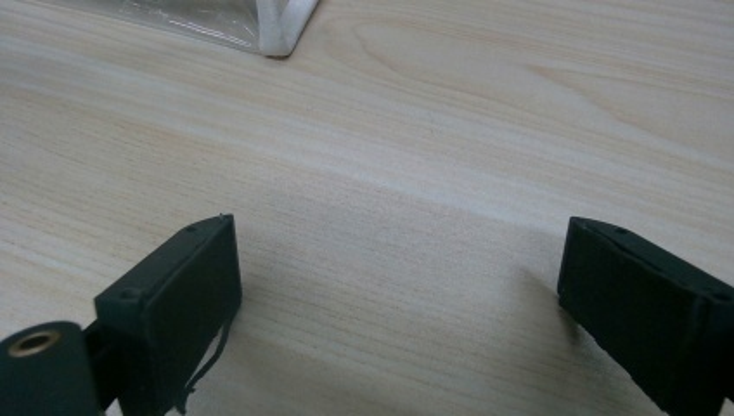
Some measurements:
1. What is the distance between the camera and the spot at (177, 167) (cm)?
12.2 cm
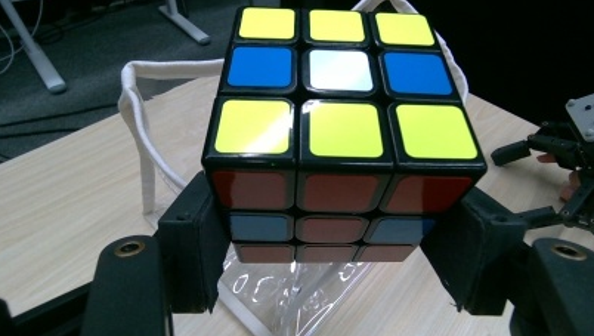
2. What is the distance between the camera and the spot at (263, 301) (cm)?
28.0 cm
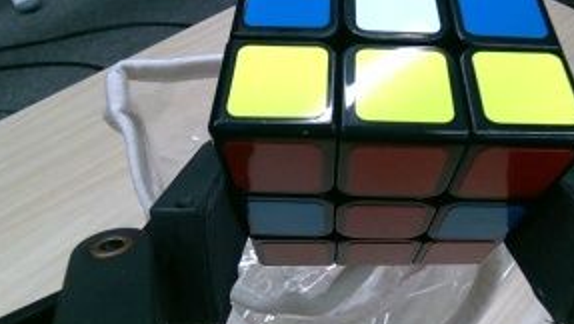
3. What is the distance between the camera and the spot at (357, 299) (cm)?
28.7 cm
